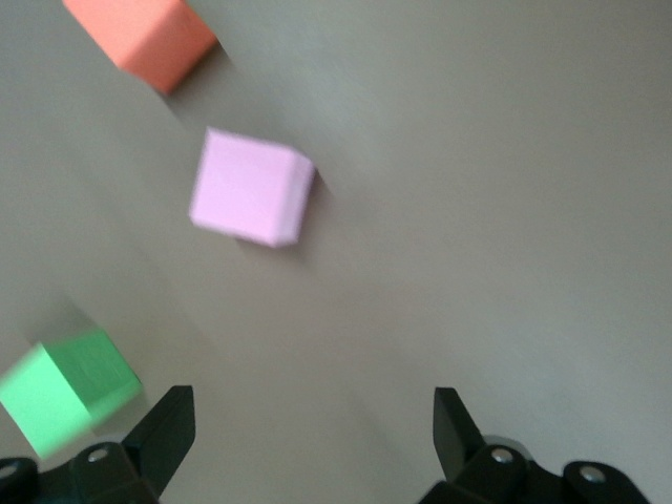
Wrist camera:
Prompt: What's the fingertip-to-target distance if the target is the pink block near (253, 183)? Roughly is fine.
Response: 0.16 meters

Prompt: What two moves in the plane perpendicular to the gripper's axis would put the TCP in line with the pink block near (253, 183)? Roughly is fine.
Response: left: 0.05 meters, up: 0.10 meters

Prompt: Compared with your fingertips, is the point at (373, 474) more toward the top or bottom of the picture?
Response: bottom

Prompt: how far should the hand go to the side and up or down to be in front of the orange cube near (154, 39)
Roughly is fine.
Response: left: 0.12 meters, up: 0.20 meters

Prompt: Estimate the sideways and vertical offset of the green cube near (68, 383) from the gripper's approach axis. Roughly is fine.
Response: left: 0.19 meters, down: 0.05 meters

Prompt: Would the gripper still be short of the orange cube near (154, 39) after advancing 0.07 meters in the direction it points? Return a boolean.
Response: true

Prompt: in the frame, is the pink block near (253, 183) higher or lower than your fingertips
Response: higher

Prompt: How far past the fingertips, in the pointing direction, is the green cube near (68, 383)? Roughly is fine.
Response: 0.13 meters

